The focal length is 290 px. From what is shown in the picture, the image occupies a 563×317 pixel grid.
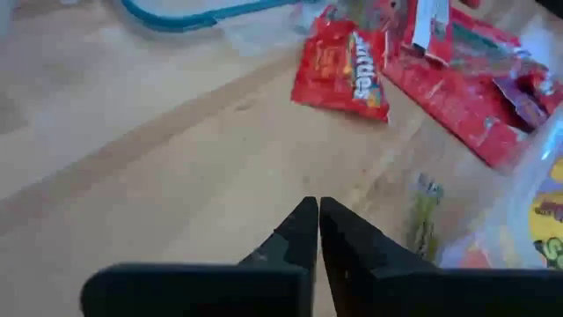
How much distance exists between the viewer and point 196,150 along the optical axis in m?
0.162

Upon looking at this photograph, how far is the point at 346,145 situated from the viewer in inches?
7.90

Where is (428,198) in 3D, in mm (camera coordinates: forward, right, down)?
(200, 102, 26)

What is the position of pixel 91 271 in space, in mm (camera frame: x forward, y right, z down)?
(119, -81, 46)

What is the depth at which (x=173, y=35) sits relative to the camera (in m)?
0.197

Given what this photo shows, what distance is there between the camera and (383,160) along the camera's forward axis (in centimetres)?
20.6

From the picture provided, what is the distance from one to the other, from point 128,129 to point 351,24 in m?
0.191

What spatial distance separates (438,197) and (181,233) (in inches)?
6.84

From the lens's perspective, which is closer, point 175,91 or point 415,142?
point 175,91

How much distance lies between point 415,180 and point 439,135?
0.059 m

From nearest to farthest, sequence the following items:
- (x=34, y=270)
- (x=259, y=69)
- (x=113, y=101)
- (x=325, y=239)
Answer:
1. (x=325, y=239)
2. (x=34, y=270)
3. (x=113, y=101)
4. (x=259, y=69)

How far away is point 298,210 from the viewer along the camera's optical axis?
3.51 inches

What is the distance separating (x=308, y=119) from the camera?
0.659ft

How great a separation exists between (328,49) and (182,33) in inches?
4.32

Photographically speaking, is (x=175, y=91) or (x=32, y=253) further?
(x=175, y=91)

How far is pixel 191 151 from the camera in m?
0.160

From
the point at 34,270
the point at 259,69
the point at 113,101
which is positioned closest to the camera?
the point at 34,270

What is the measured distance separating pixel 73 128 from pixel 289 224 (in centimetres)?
13.3

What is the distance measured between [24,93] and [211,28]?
121 mm

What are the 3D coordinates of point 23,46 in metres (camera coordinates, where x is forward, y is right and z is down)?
(0.157, -0.145, -0.064)

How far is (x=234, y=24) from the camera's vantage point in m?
0.218

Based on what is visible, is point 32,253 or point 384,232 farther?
point 384,232

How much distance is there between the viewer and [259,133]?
0.181m
